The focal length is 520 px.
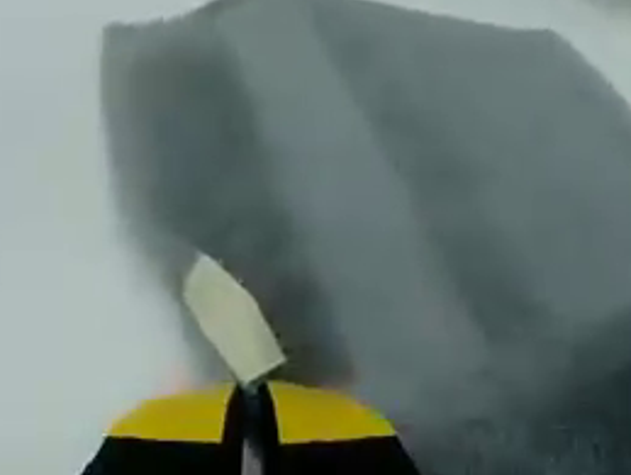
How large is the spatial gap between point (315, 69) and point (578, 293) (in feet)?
0.49

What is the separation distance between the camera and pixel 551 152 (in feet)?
0.77

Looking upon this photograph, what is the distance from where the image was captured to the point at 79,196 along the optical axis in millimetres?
169

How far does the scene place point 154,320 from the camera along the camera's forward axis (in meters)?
0.15

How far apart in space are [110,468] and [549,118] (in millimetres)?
260

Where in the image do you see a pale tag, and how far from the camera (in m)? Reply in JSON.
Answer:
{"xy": [232, 320], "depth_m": 0.139}

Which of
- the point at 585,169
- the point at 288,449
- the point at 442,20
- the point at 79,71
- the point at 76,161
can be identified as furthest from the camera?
the point at 442,20

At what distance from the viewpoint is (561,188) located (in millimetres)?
218

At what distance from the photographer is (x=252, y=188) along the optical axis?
0.577 feet

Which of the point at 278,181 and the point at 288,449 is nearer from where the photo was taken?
the point at 288,449

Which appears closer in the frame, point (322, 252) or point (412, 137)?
point (322, 252)

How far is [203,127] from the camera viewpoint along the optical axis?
0.19 metres

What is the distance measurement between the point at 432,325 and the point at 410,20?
0.21 m

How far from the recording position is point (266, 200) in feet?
0.57

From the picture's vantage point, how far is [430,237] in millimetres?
179

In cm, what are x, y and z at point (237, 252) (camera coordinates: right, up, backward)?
(-2.4, -0.5, -16.0)

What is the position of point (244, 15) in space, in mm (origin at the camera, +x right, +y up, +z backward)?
(-36, 117, -255)

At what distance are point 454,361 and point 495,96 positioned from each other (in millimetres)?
160
